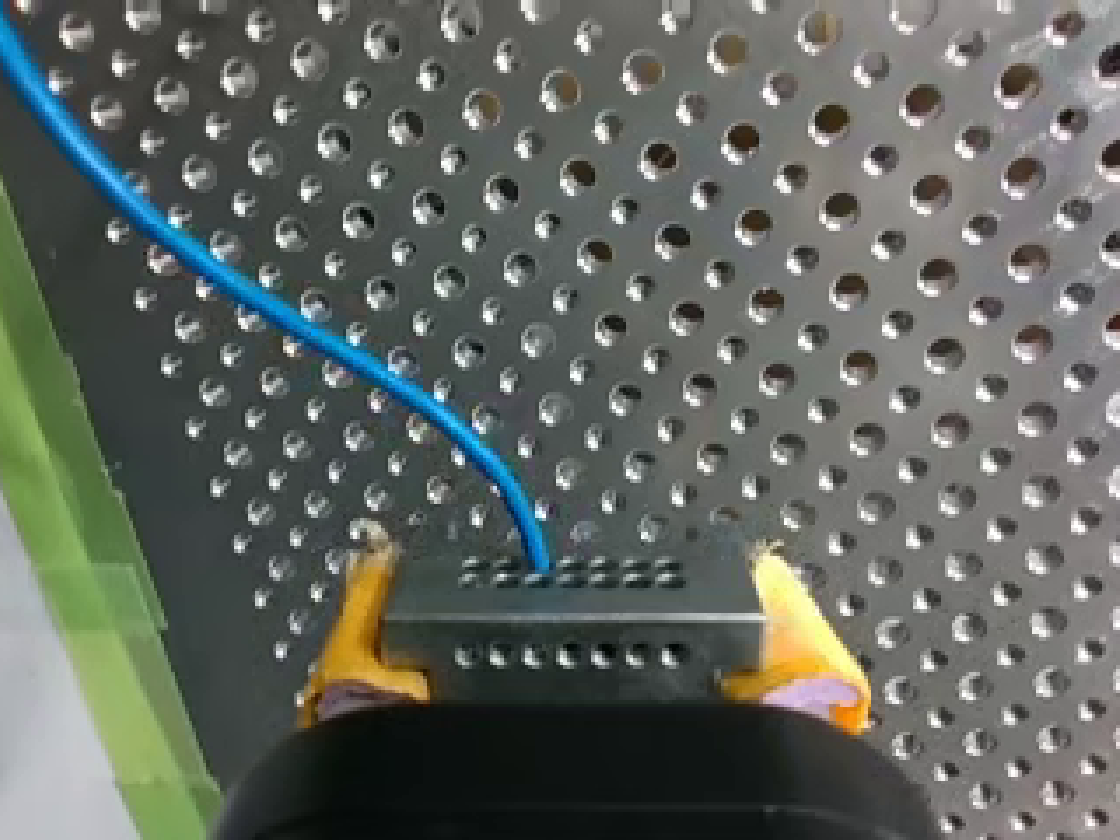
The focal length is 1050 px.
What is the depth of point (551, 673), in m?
0.110
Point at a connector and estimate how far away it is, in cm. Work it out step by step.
Pixel: (572, 638)
Opposite edges: (386, 633), (760, 619)
Span in pixels = sqrt((760 - 386)**2 + (633 - 619)**2) = 374 px
Actual span ~ 3.9 cm
Distance from the camera = focal length * actual span / span in pixels = 1050 * 3.9 / 374 = 10.9 cm
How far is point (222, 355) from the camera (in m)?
0.304
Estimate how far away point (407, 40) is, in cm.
25.5
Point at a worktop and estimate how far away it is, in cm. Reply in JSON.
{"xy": [943, 264], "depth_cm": 25.7}
